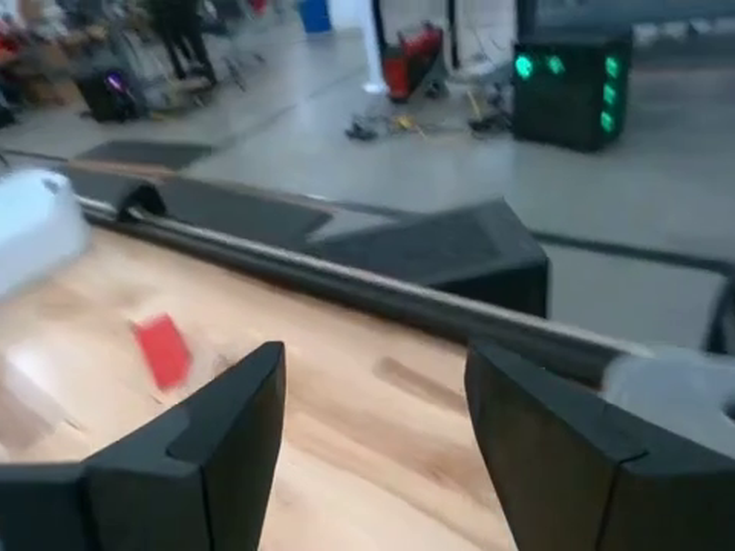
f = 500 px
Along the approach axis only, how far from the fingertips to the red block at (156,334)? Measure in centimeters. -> Approximately 25.7 cm.
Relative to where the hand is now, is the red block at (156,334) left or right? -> Left.
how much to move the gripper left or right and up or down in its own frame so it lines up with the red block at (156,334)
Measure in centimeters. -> Left: 15.0 cm, down: 12.4 cm.
